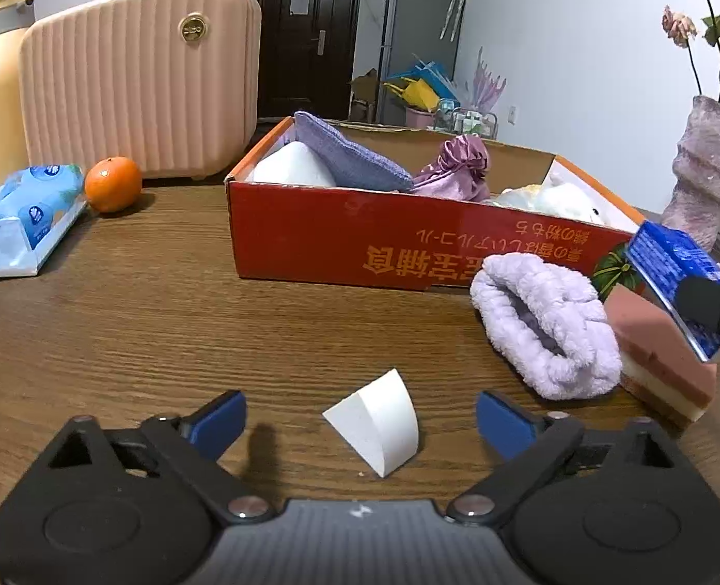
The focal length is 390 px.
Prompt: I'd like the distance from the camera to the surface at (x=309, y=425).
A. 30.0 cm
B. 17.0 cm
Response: B

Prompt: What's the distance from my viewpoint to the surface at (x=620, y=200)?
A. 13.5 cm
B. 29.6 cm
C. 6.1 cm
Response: B

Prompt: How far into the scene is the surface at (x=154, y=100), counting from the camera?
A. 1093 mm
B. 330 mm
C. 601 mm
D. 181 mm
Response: B

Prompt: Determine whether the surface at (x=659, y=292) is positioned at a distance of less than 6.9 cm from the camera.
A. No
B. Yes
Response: A

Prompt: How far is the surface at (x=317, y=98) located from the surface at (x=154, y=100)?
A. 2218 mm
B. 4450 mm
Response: B

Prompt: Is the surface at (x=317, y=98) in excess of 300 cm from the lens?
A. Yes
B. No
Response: A

